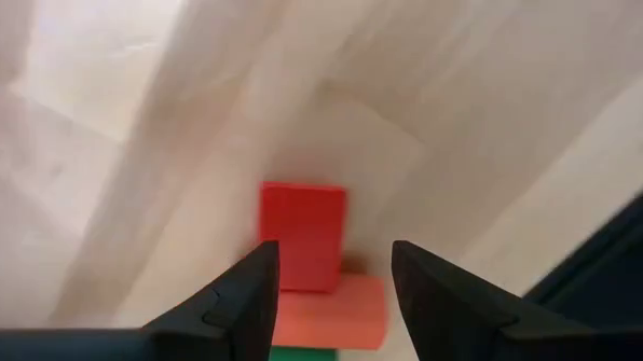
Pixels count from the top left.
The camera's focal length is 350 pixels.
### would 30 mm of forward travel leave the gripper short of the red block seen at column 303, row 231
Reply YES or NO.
NO

